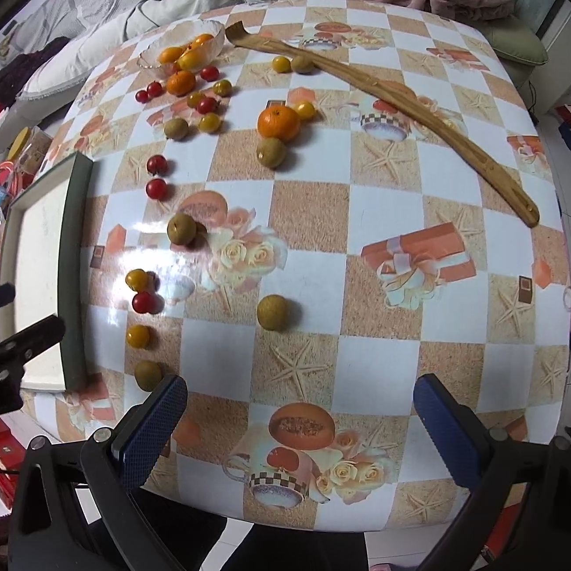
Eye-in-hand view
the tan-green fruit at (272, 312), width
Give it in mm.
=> 24 mm
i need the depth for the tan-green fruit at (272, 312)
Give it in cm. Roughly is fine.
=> 19 cm
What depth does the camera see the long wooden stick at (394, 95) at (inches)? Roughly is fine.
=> 8 in
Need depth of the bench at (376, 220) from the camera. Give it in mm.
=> 212 mm
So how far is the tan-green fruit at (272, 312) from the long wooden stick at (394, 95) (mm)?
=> 256 mm
